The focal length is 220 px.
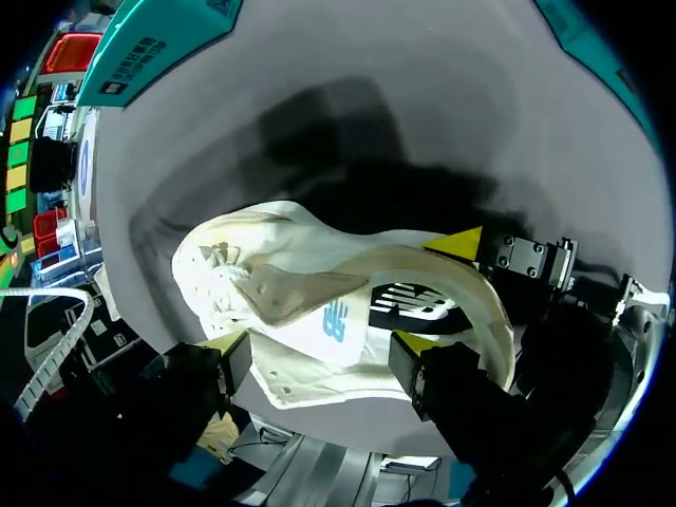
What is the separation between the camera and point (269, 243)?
0.14 m

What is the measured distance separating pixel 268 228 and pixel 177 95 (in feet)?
0.91

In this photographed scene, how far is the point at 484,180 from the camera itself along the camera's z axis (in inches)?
5.36

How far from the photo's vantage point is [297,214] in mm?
182

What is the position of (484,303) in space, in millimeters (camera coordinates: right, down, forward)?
(71, 23, 83)

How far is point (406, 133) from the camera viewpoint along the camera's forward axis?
0.15 meters

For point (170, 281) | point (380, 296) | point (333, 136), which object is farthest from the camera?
point (170, 281)

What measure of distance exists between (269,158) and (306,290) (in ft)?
0.47

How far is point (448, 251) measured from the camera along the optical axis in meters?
0.12

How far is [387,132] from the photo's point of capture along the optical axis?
15.1 centimetres

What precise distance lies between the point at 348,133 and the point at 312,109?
0.04m

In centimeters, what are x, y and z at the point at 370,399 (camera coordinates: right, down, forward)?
(4.8, 17.8, 22.6)

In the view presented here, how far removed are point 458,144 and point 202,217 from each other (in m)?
0.27

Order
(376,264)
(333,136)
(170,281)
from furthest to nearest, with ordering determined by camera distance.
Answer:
(170,281), (333,136), (376,264)

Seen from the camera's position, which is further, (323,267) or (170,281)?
(170,281)

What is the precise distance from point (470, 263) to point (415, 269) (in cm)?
5.1

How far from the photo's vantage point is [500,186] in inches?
5.21

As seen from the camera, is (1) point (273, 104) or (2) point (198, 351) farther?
(1) point (273, 104)

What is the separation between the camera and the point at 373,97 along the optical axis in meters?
0.14

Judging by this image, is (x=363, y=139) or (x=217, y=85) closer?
(x=363, y=139)

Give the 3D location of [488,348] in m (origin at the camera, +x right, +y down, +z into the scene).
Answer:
(0.071, 0.043, 0.075)

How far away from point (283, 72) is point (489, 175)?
0.667ft

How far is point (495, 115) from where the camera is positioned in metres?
0.12
